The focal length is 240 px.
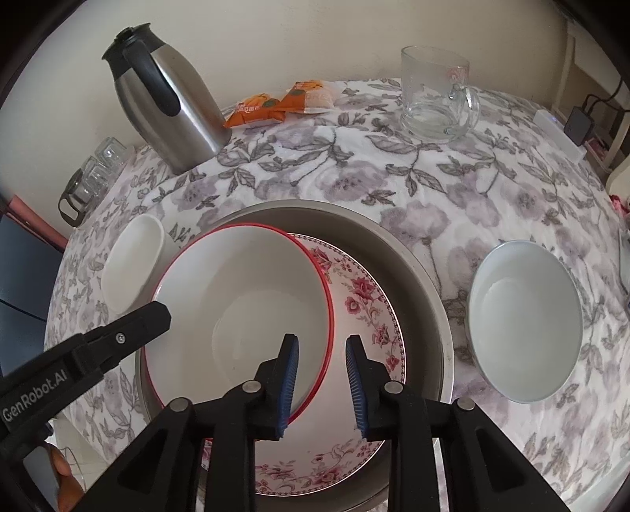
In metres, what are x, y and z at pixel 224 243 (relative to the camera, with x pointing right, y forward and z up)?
(-0.056, 0.135, 0.020)

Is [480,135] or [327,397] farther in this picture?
[480,135]

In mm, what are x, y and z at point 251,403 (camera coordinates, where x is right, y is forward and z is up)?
(-22, 69, -41)

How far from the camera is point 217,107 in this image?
0.295m

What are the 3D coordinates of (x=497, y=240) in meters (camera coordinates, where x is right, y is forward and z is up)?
(0.173, 0.187, 0.036)

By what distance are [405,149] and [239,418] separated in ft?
0.965

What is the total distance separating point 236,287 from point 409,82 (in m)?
0.282

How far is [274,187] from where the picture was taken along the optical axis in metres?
0.265

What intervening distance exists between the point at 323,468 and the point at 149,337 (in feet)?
0.416

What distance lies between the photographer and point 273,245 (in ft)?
0.425

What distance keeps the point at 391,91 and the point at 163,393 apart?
0.481 metres

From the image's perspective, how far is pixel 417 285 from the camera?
13.5 centimetres

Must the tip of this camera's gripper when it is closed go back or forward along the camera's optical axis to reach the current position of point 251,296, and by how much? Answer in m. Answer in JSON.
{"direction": "forward", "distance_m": 0.035}

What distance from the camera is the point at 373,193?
23.3cm

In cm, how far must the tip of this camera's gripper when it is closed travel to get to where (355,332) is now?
3.4

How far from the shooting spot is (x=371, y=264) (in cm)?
14.8

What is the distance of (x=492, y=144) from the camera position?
22.8 centimetres

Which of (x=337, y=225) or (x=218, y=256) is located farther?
(x=337, y=225)

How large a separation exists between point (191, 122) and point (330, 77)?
11.77 inches

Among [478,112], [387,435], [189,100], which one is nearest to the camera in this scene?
[387,435]

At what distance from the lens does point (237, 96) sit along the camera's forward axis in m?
0.398

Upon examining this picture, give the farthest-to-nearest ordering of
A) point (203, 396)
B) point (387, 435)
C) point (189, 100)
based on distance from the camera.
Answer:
point (189, 100), point (203, 396), point (387, 435)

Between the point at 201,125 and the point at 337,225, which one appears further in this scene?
the point at 201,125

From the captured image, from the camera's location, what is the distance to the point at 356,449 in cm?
11.5

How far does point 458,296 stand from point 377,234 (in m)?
0.095

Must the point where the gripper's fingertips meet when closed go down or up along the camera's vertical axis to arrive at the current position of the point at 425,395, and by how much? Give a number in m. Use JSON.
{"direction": "down", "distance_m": 0.028}

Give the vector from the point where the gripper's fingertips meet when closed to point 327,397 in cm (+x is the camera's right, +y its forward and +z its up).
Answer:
(0.4, 1.3, -4.0)
